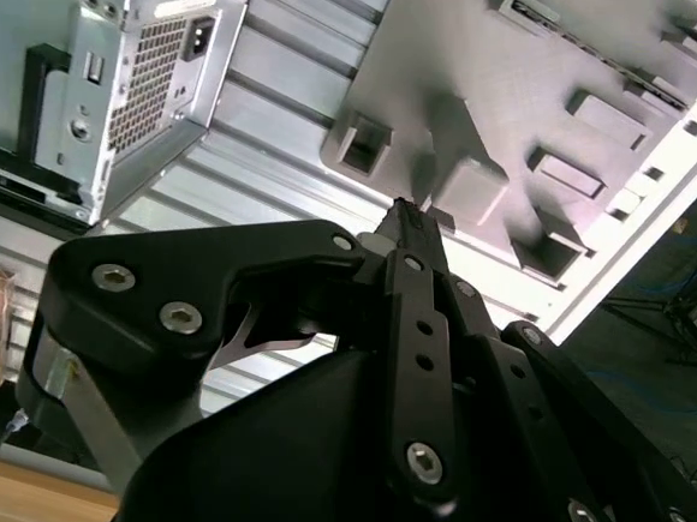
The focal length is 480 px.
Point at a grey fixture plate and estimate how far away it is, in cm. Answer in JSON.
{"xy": [445, 42], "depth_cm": 31.4}
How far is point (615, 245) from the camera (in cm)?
39.7
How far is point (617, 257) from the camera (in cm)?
40.5
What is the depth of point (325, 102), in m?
0.345
